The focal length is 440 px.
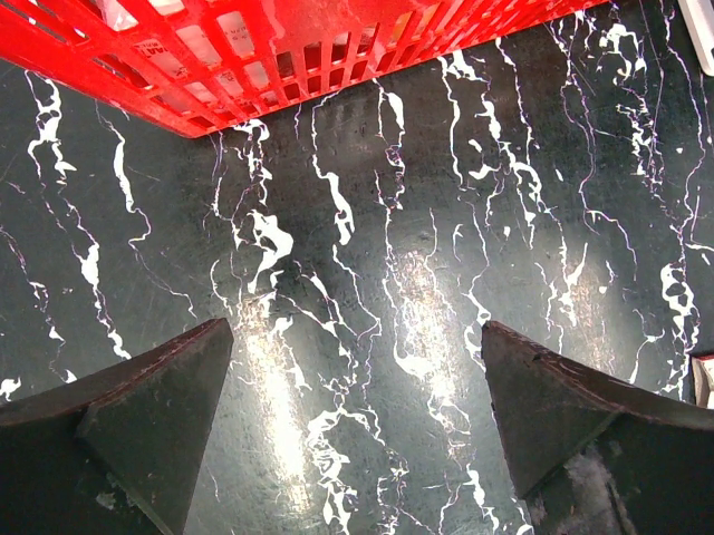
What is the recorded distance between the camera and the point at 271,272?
31.1 centimetres

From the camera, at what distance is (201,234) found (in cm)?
30.5

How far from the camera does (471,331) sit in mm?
327

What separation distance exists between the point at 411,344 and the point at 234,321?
12.9 cm

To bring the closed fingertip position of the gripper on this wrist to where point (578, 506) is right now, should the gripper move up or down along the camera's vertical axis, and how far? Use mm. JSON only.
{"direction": "down", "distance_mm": 27}

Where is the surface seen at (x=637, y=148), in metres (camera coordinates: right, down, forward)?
(0.217, -0.096, 0.334)

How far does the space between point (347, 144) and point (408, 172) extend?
49mm

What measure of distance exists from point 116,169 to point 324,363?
0.652ft

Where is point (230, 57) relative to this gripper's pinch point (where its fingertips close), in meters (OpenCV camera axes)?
(-0.052, -0.110, 0.033)

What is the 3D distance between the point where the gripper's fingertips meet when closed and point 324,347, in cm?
17.3

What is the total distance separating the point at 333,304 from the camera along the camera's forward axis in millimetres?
316

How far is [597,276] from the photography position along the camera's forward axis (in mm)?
335

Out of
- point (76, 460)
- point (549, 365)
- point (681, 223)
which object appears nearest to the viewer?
point (76, 460)

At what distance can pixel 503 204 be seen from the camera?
1.068 ft

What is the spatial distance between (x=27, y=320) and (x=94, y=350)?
0.05 meters

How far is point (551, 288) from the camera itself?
33.2 cm

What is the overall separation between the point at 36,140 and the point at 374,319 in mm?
263

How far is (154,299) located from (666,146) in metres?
0.40

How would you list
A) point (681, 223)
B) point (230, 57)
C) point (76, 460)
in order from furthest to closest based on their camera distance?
1. point (681, 223)
2. point (230, 57)
3. point (76, 460)

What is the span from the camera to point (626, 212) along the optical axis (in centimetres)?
33.5

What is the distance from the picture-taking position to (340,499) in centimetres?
32.2

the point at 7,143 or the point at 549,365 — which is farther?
the point at 7,143

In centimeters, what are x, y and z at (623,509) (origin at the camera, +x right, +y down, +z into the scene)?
(4.4, 3.9, 7.1)

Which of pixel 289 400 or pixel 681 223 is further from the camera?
pixel 681 223

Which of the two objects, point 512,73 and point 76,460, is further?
point 512,73

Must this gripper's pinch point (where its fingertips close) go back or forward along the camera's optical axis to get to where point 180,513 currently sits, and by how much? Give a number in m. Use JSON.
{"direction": "back", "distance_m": 0.040}

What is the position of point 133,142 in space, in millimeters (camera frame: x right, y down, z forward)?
(-156, -90, 299)
